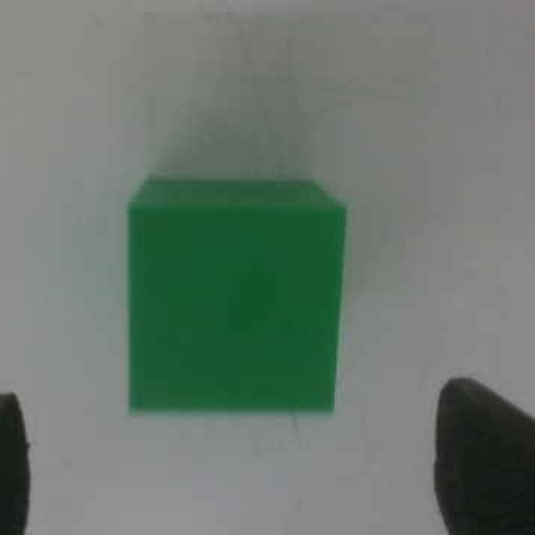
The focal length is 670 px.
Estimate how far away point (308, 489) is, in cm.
22.2
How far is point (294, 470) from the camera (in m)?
0.220
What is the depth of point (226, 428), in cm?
21.6
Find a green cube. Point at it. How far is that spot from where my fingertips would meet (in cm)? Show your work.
Where the fingertips would meet: pixel (237, 443), depth: about 11.9 cm
Green cube: pixel (237, 240), depth: about 15.2 cm
Forward = object depth - fingertip depth = 15.2 - 11.9 = 3.3 cm
Right of the fingertips: about 0.1 cm
Down from the fingertips: about -3.7 cm
Total distance = sqrt(forward^2 + right^2 + down^2) = sqrt(3.3^2 + 0.1^2 + (-3.7)^2) = 5.0 cm
